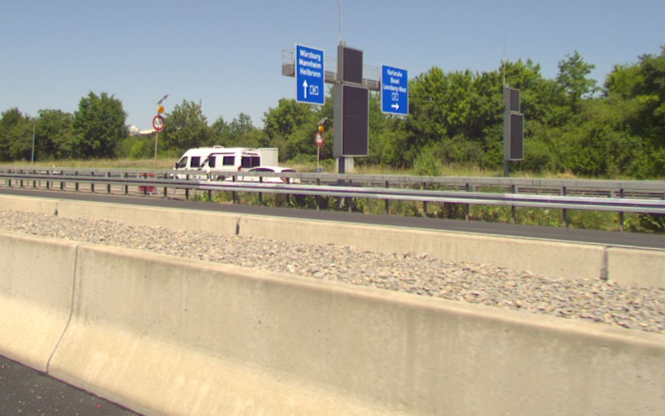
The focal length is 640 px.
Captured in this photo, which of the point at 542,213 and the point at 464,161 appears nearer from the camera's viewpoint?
the point at 542,213

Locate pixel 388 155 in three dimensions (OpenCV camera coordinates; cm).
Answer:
(585, -556, 7044)

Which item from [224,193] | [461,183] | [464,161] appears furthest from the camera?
[464,161]

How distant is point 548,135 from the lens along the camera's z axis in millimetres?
55949

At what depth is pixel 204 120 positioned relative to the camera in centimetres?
7098

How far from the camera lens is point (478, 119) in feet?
205

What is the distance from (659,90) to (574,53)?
8.78 metres

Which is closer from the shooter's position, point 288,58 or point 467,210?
point 467,210

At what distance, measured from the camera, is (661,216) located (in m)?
16.8

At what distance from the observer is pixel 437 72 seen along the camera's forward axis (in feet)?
224

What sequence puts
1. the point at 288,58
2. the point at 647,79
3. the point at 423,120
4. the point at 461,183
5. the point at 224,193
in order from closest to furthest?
the point at 461,183, the point at 224,193, the point at 288,58, the point at 647,79, the point at 423,120

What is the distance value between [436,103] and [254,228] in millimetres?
54685

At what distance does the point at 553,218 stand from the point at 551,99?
42514 millimetres

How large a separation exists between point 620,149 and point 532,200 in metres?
36.4

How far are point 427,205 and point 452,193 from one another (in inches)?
115

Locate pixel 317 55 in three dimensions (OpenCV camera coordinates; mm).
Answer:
(-947, -9390, 40488)

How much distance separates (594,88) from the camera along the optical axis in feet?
188

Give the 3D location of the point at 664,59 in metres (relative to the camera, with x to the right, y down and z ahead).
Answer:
(24.25, -10.80, 50.01)

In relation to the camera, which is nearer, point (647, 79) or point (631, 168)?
point (631, 168)

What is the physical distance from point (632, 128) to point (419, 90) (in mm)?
21845

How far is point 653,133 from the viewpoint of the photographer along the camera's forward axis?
1927 inches

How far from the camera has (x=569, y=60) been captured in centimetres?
5758

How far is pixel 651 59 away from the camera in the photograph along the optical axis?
49.0 metres
